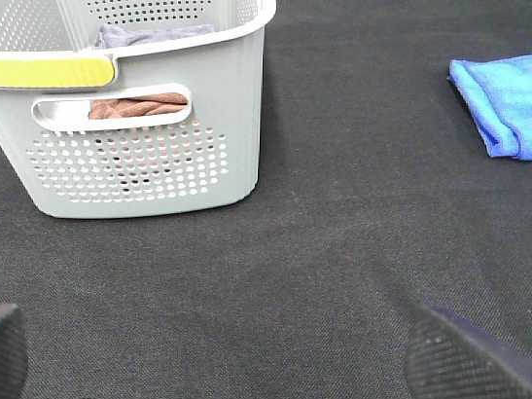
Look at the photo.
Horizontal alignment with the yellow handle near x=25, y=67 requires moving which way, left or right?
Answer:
left
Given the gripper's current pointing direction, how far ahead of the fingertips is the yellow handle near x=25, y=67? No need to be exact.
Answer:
220 millimetres
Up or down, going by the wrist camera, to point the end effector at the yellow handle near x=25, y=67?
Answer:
up
